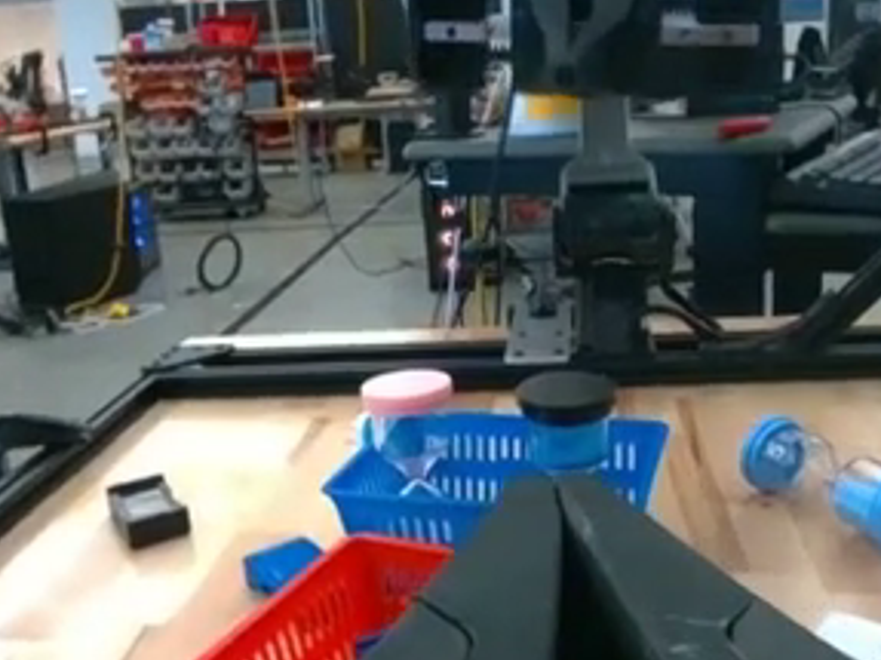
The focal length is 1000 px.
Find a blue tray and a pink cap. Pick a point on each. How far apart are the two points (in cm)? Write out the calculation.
Blue tray: pixel (403, 514), depth ~ 46.1 cm
Pink cap: pixel (403, 391), depth ~ 46.8 cm
Offset in the image plane ~ 5.6 cm
Depth offset = 46.8 - 46.1 = 0.7 cm
Distance = sqrt(offset in the image plane**2 + depth offset**2) = sqrt(5.6**2 + 0.7**2) = 5.6 cm
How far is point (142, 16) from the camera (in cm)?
502.0
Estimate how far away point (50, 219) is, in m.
4.365
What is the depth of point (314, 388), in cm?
78.6
